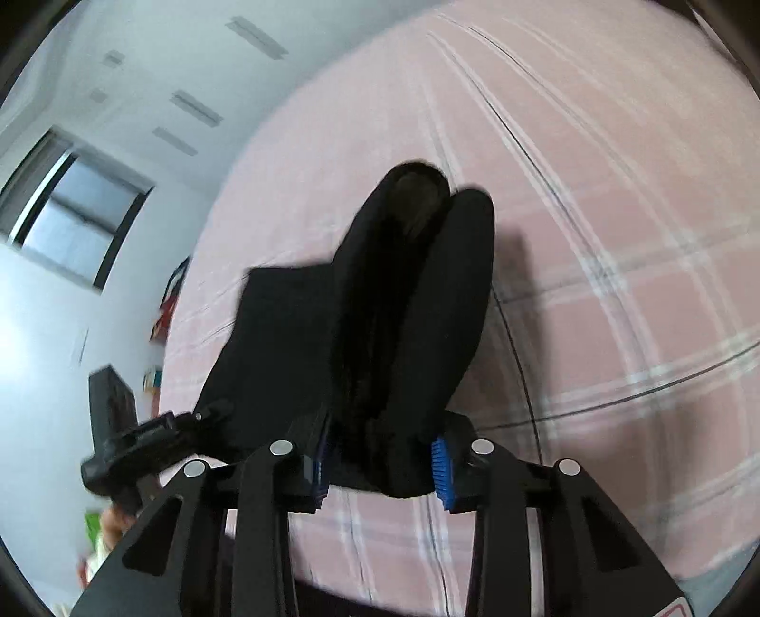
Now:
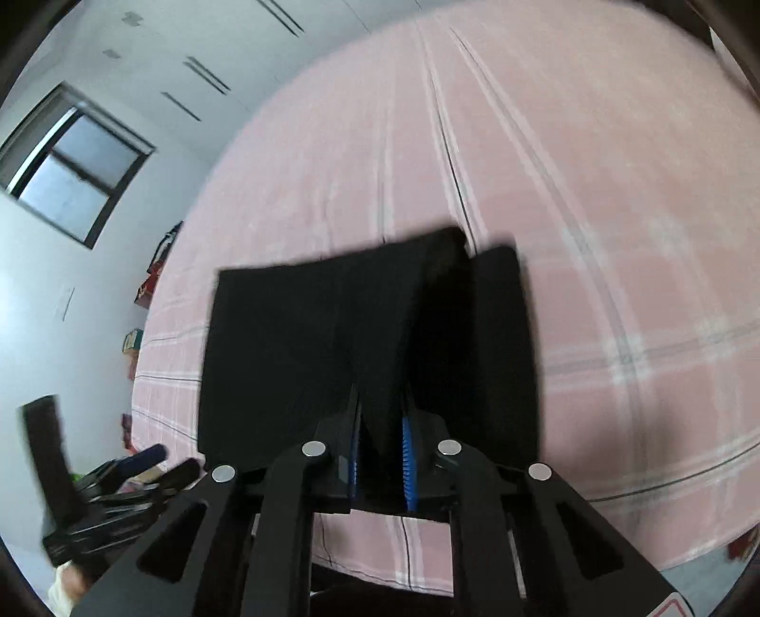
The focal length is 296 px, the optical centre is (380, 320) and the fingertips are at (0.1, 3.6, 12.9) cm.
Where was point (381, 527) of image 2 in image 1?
[413, 551]
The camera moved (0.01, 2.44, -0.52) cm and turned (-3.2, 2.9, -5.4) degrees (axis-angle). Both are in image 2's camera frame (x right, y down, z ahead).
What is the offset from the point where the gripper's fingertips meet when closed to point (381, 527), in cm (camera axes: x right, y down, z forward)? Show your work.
In image 1: (413, 551)
Lens distortion: too large to triangulate
Depth by eye ≈ 18.3 cm
Right of the camera ≈ 0.0 cm
Down from the camera ≈ 15.7 cm
From the fingertips = (right, down, depth) - fingertips = (0.0, 15.7, 18.3) - (0.1, 3.6, 12.9) = (-0.1, 12.1, 5.4) cm
Between the fingers? no
